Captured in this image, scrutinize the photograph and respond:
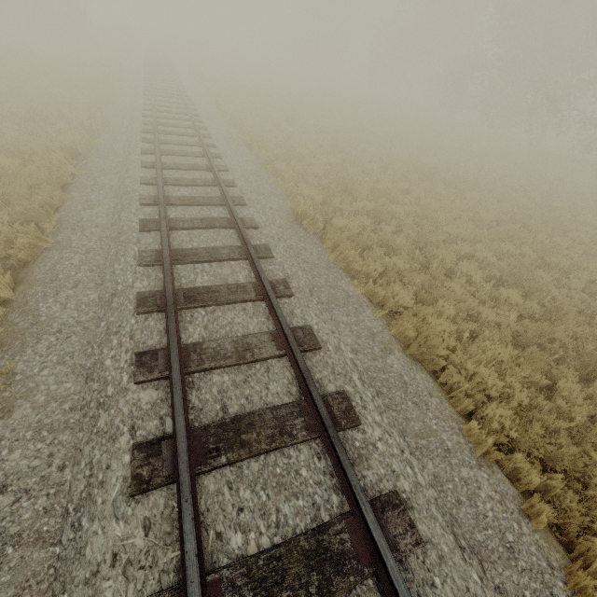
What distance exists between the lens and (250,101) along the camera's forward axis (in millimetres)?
21172

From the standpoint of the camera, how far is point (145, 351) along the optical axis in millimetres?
3902

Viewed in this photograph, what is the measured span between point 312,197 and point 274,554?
28.6 feet

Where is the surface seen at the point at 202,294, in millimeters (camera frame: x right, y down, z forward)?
(-1570, -69, 4902)

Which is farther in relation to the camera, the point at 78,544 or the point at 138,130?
the point at 138,130

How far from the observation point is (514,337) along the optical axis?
21.6 ft

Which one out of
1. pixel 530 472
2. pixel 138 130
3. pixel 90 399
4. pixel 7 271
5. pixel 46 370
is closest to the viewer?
pixel 90 399

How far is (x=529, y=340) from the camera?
6285 millimetres

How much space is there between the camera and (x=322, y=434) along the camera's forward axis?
3424 mm

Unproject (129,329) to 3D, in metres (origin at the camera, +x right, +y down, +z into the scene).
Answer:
(-2.38, 0.44, 4.19)

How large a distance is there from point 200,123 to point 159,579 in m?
15.4

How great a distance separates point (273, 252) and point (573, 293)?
810cm

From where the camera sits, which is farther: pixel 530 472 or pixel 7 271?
pixel 7 271

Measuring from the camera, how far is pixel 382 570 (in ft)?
8.49

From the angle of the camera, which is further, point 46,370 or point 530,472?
point 530,472

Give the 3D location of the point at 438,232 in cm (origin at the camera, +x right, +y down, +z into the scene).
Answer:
(441, -207, 938)

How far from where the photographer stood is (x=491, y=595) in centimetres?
271

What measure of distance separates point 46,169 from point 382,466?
9852 mm

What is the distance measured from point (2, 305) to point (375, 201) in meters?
9.86

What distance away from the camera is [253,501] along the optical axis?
2.89 metres

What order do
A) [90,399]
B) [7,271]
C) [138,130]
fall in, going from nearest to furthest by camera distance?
[90,399]
[7,271]
[138,130]

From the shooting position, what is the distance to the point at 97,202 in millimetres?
6980
